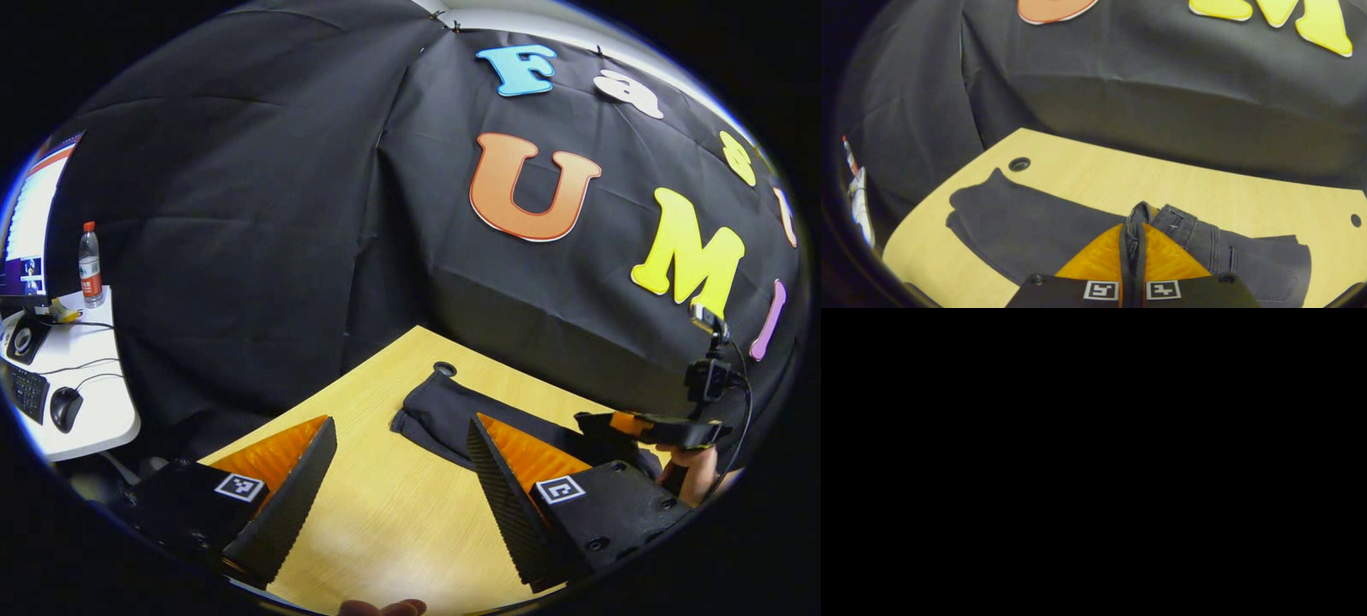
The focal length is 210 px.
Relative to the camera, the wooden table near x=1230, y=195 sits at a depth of 43.9 cm.
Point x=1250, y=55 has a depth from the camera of 31.1 cm.
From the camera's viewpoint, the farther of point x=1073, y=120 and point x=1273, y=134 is point x=1073, y=120.
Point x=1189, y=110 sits 46.7 cm from the camera.
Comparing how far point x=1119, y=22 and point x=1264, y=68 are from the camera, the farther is point x=1119, y=22.
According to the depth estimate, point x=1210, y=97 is 41.6 cm from the camera.
